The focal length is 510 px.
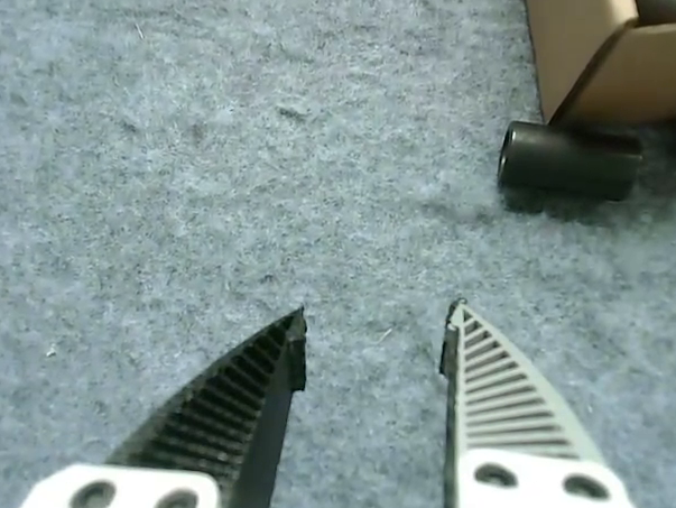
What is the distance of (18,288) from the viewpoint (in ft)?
0.542

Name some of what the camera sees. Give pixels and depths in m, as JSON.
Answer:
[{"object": "cardboard box", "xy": [603, 58], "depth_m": 0.117}]

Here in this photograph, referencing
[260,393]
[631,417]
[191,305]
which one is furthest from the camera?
[191,305]

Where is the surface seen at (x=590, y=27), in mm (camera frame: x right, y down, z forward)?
(59, -53, 118)

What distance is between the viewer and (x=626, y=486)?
0.438 feet

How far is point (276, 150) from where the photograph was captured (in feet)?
0.540

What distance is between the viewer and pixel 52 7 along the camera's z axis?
18.7 centimetres

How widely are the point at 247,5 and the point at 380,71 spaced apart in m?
0.055

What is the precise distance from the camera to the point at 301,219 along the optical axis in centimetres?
15.9

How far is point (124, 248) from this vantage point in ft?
0.537

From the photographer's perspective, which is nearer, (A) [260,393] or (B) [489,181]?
(A) [260,393]

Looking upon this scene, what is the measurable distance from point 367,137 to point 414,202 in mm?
26

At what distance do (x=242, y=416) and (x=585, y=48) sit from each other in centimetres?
11.4

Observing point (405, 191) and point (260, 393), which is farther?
point (405, 191)

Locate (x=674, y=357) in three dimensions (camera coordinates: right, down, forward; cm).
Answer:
(9.1, 2.8, 13.9)

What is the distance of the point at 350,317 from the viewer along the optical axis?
151mm

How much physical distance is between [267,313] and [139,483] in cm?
8.2

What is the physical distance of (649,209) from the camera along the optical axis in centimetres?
14.7
